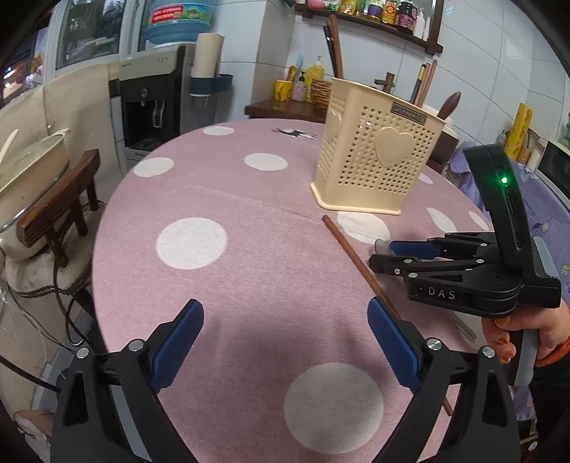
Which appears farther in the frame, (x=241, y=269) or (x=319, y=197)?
(x=319, y=197)

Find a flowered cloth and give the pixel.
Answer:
(541,210)

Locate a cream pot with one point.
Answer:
(28,167)

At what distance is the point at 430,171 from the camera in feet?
1.684

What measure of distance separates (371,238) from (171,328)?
221 millimetres

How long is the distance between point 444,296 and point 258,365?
4.96 inches

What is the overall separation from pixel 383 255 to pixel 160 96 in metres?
0.786

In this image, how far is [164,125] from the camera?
0.608m

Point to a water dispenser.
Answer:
(156, 103)

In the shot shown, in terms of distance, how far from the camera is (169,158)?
311 mm

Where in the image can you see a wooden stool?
(53, 217)

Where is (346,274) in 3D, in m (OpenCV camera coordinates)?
(0.056, 0.033, 0.194)

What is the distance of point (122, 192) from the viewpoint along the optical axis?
0.756ft

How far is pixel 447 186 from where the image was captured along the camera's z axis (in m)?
0.459

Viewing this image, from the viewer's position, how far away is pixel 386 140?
0.662ft

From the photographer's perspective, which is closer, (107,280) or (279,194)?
(107,280)

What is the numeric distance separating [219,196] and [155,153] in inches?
7.87

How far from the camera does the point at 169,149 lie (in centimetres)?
33.8

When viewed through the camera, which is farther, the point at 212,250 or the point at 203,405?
the point at 212,250

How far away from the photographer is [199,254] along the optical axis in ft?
0.605

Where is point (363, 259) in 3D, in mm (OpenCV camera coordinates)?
(79, 21, 212)
